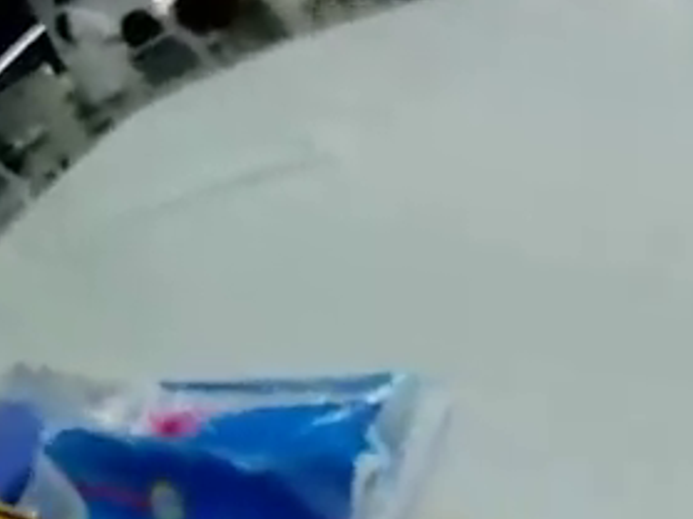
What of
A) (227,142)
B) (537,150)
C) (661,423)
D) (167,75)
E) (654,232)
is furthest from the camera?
(167,75)

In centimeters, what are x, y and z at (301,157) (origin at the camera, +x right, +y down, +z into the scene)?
(-3.4, -8.0, 40.6)

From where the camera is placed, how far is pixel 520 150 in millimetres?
286

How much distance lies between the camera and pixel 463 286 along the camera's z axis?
0.703ft

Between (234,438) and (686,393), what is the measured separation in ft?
0.47

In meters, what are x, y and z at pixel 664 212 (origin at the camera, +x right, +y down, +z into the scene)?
(0.138, -0.026, 0.201)

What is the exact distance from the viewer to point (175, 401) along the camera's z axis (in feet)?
0.67

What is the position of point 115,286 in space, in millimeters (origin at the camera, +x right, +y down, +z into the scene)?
(-172, 16, 368)

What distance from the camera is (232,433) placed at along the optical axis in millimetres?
154

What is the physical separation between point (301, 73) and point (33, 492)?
0.60 metres

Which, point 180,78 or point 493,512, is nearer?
point 493,512

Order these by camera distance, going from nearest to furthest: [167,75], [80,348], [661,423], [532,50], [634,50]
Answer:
[661,423]
[80,348]
[634,50]
[532,50]
[167,75]

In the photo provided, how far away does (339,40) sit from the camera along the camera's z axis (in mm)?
766

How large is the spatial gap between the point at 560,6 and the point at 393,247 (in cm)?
45.6

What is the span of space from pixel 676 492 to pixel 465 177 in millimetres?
204

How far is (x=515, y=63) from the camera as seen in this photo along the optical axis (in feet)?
1.33

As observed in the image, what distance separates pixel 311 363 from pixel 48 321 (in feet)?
0.93

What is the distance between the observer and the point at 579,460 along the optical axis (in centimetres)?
13.4

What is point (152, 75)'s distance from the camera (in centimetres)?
296.1

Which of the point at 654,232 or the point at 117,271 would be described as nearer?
the point at 654,232

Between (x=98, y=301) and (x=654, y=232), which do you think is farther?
(x=98, y=301)

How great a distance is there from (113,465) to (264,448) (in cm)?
6.6

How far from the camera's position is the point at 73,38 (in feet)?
9.75
